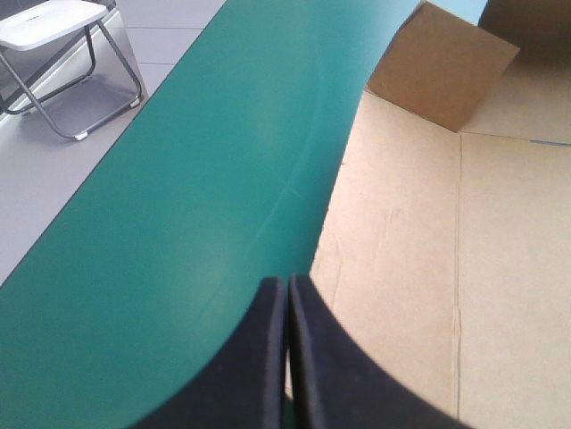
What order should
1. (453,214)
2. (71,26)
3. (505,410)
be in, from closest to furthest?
(505,410) → (453,214) → (71,26)

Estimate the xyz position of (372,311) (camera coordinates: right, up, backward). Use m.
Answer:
(0.056, -0.073, -0.273)

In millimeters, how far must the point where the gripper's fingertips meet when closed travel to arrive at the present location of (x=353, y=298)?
165

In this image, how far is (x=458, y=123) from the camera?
0.390 m

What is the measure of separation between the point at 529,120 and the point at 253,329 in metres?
0.398

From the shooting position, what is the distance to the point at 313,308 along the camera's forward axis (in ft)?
0.316

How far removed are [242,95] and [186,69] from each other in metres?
0.089

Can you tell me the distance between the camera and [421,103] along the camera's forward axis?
1.269 ft

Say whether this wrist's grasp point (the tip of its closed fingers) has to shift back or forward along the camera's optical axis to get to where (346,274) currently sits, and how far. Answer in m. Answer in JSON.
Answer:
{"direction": "forward", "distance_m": 0.164}

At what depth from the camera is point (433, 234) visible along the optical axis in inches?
12.51

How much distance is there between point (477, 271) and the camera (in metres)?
0.296

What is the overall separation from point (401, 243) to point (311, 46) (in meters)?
0.302

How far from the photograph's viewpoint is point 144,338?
0.914 ft

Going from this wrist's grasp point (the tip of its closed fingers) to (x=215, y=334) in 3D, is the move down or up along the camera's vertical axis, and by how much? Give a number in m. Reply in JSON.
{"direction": "down", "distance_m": 0.057}

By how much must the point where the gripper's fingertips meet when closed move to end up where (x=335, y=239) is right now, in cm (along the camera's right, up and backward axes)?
(3.5, 0.0, -17.7)

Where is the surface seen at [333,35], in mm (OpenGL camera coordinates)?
(62, 191, -540)

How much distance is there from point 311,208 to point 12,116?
1550 mm

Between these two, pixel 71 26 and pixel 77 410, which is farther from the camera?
pixel 71 26

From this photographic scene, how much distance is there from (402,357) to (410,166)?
161mm

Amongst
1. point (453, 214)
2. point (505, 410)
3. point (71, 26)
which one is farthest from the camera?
point (71, 26)

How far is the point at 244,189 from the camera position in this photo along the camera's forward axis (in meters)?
0.365

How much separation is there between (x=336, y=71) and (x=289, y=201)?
0.651ft

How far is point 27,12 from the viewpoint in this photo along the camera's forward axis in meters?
1.324

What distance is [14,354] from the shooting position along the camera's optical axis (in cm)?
27.7

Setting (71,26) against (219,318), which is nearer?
(219,318)

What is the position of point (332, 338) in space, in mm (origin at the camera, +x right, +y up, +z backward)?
(10, -28, -84)

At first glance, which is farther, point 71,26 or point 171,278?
point 71,26
